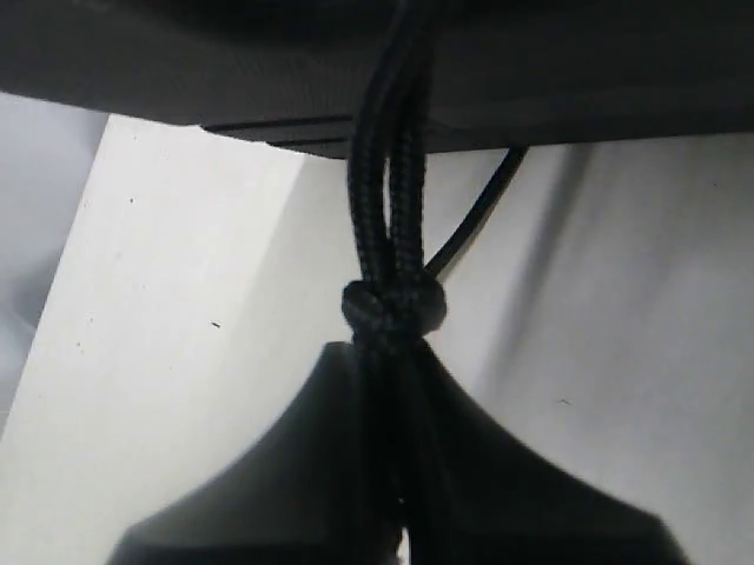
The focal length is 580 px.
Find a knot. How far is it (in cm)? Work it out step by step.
Location: (389, 318)
Endpoints: (345, 318), (446, 310)
Size in the image = sqrt((446 - 345)^2 + (318 - 310)^2) = 101 px
Physical size: about 2.1 cm
Depth = focal length * physical size / size in the image = 580 * 2.1 / 101 = 12.1 cm
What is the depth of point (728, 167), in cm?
22.0
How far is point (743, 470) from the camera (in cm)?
20.4
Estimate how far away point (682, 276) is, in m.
0.22
